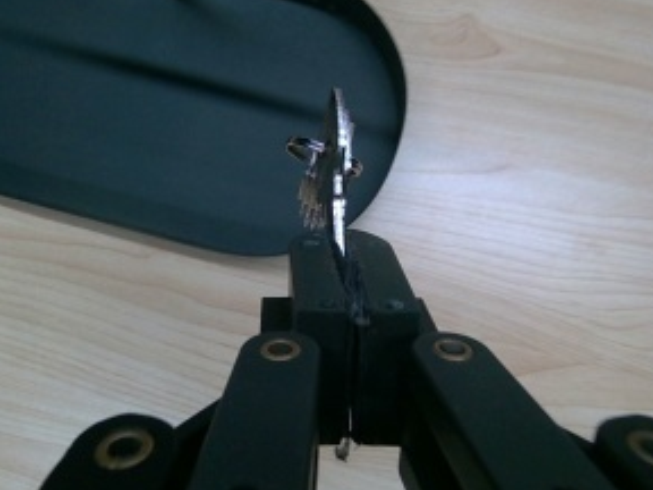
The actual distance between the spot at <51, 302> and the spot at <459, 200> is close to 238 millimetres.
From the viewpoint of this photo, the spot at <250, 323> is 272 millimetres away.
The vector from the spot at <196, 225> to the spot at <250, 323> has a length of 63 millimetres.
